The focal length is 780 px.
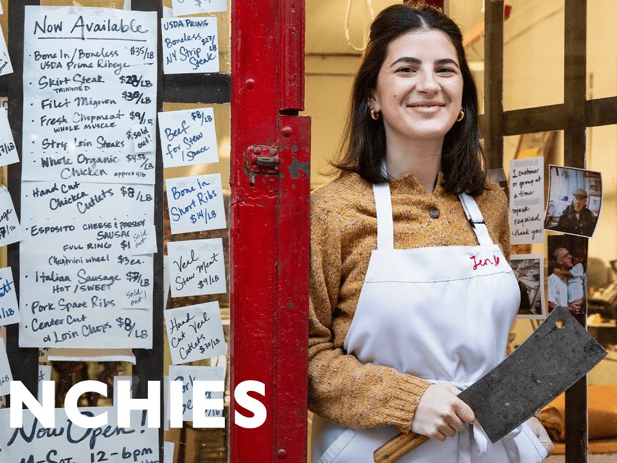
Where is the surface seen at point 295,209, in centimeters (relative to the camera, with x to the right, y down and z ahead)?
(-3, -5, 186)

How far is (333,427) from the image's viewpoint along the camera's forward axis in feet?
6.72

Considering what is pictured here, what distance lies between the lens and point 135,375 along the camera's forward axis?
6.04ft

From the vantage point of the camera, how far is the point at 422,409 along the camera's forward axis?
1.85m

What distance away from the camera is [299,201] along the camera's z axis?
187 centimetres

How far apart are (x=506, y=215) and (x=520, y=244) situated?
704 mm

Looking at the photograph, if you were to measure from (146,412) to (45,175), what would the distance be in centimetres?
61

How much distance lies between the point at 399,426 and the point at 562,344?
1.40ft

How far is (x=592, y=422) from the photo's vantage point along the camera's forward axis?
2.91 m

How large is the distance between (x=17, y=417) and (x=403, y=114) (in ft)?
4.00

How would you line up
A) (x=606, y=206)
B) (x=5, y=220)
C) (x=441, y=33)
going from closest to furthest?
(x=5, y=220)
(x=441, y=33)
(x=606, y=206)

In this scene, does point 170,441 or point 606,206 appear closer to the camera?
point 170,441

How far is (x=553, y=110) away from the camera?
2.91 metres

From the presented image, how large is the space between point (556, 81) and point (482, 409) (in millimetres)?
1519

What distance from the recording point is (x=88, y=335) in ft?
5.98

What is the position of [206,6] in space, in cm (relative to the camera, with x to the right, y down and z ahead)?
(-25, -54, 187)

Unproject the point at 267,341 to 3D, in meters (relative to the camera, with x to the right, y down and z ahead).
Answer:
(-0.10, 0.26, 1.86)

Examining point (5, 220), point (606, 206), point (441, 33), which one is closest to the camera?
point (5, 220)

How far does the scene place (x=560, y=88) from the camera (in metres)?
2.89

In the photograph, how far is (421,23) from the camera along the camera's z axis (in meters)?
2.13

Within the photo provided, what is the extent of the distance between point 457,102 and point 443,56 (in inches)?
5.1

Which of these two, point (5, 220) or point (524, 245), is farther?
point (524, 245)
